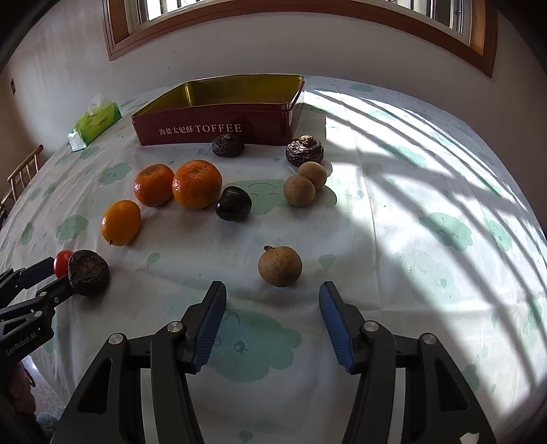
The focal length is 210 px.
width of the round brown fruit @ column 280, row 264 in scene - 2.5 centimetres
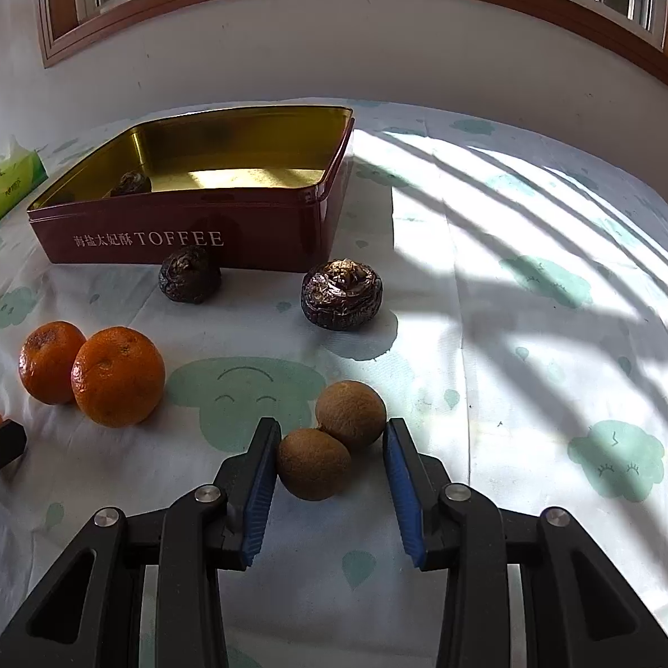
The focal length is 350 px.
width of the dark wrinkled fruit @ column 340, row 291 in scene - 3.7 centimetres
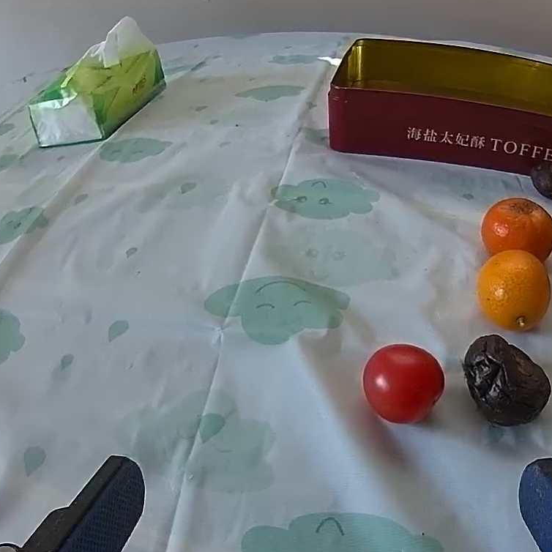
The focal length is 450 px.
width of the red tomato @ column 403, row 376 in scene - 3.1 centimetres
